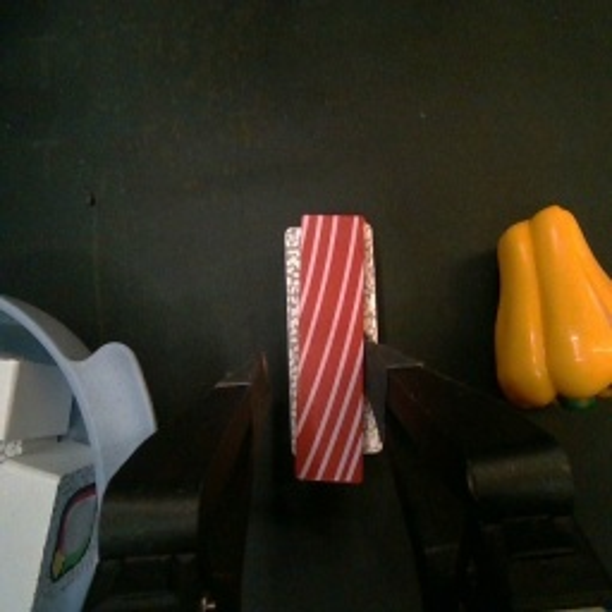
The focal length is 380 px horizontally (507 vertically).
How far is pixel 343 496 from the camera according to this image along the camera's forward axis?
154 mm

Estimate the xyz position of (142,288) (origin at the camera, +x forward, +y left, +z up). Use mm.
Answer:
(162, 72, 7)

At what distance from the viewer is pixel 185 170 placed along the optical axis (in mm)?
165

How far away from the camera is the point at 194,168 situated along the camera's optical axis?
16.5cm

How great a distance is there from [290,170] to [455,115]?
0.076 m

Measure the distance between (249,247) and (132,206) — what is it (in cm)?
5.4

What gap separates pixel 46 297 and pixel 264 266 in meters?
0.096

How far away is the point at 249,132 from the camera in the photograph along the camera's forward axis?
16.6 cm

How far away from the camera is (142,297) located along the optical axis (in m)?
0.162

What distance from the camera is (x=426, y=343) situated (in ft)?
0.519

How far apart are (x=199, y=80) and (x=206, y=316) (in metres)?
0.081

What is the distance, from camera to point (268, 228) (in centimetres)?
16.3

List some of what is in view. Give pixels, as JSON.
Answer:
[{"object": "salmon sushi", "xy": [326, 338]}, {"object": "yellow pepper", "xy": [548, 309]}]

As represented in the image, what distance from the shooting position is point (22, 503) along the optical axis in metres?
0.108

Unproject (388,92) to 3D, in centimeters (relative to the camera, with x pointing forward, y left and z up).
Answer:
(16.6, -3.6, 7.3)
